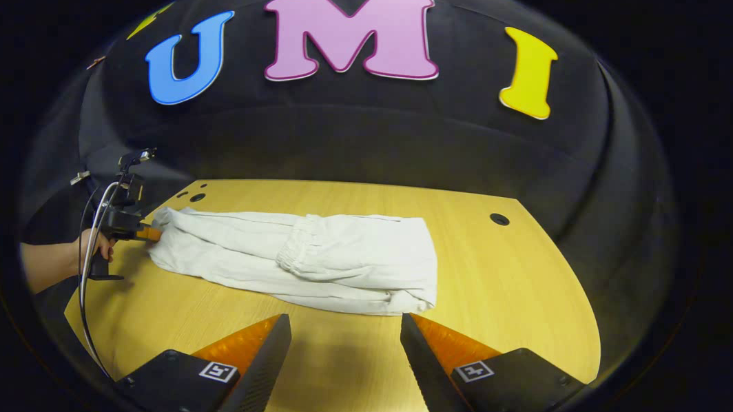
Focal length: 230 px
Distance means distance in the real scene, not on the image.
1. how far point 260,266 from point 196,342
0.18m.
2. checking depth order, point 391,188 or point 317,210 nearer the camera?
Point 317,210.
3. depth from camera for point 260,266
0.32m.
